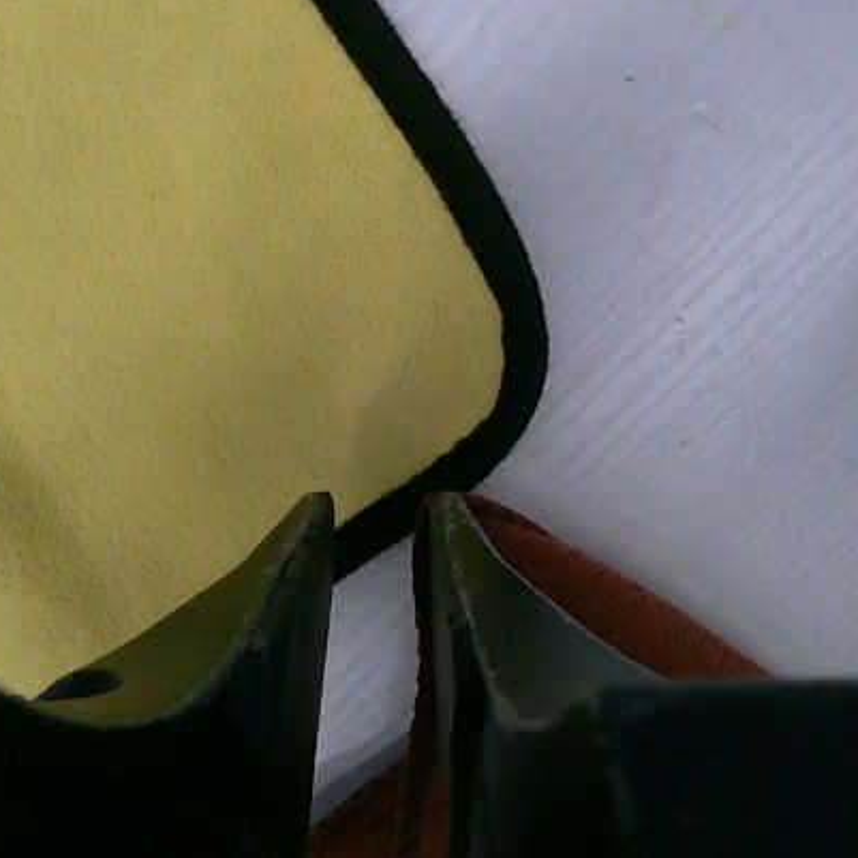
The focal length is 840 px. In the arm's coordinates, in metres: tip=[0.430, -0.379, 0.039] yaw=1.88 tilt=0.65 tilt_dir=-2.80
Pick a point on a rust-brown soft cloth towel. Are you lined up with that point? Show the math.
Rust-brown soft cloth towel: pixel (679, 645)
Where the gripper would land if lowered straight down: (389, 466)
Gap right in the image ≈ 0.059 m
Gap up in the image ≈ -0.033 m
Image right, in the arm's axes = (cos(yaw), sin(yaw)) = (cos(1.88), sin(1.88)) = (-0.304, 0.953)
Image up, in the arm's axes = (-sin(yaw), cos(yaw)) = (-0.953, -0.304)
Move = gap right · image right + gap up · image up = 0.059 · (-0.304, 0.953) + (-0.033) · (-0.953, -0.304) = (0.014, 0.066) m
Goal = tip + move = (0.430, -0.379) + (0.014, 0.066) = (0.444, -0.313) m
Distance to move = √(0.014² + 0.066²) = 0.067 m
Lined up (within 0.02 m)? 0.067 ≥ 0.02, so no
